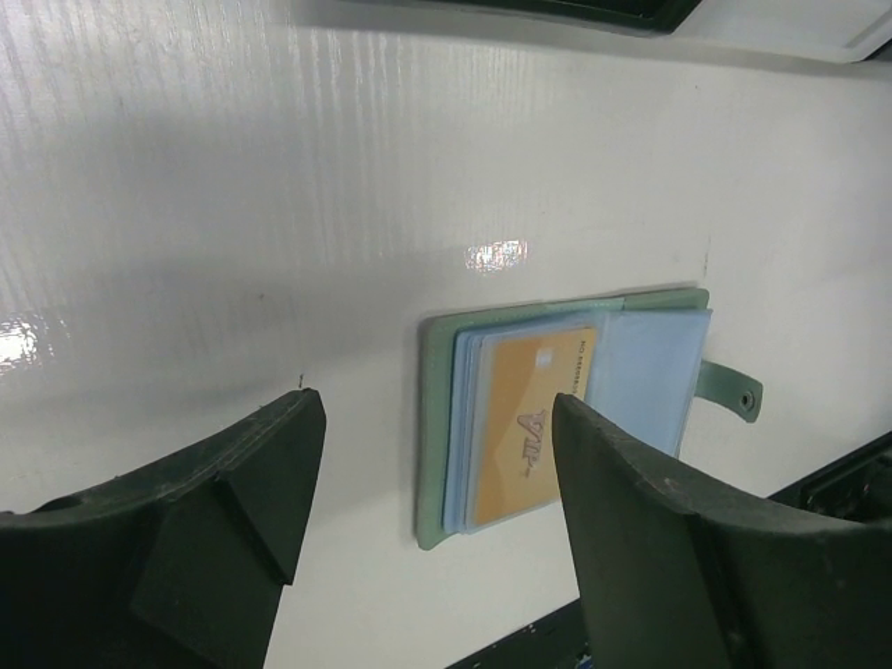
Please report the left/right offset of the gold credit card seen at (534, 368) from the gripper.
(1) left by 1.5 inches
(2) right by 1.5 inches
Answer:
(2) right by 1.5 inches
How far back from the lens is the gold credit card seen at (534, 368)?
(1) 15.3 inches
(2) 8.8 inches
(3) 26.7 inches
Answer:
(2) 8.8 inches
